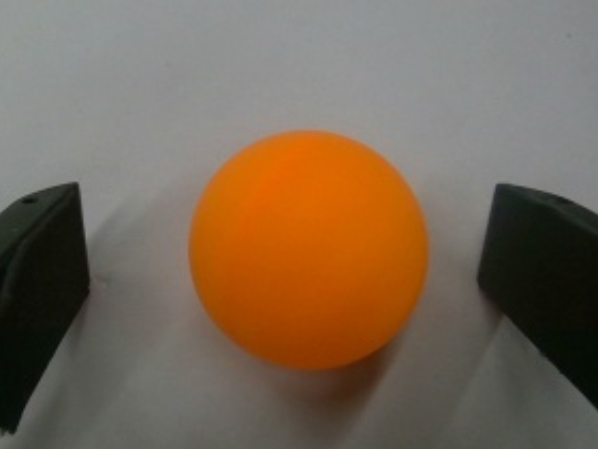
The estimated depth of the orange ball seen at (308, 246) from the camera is 7 centimeters.
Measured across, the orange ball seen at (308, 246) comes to 4 centimeters.
